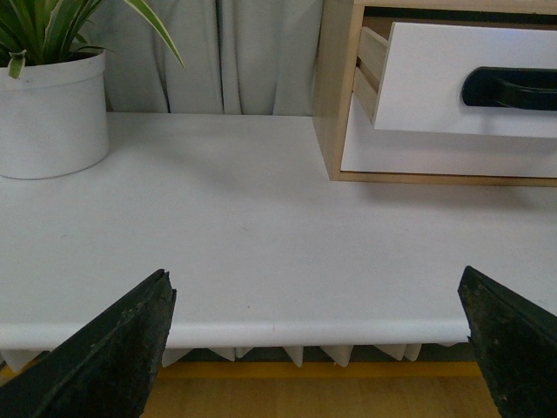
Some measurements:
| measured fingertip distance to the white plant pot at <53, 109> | 16.2 inches |
